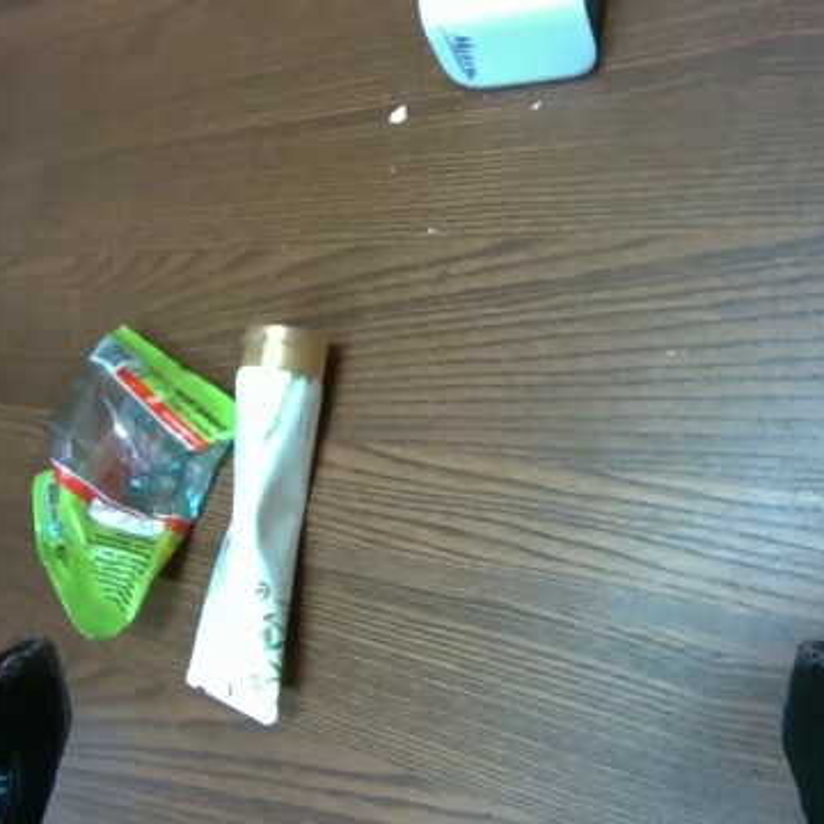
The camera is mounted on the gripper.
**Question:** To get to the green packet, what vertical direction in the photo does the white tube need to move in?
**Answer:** Up.

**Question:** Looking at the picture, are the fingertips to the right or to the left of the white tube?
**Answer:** Right.

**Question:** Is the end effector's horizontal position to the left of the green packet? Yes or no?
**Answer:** No.

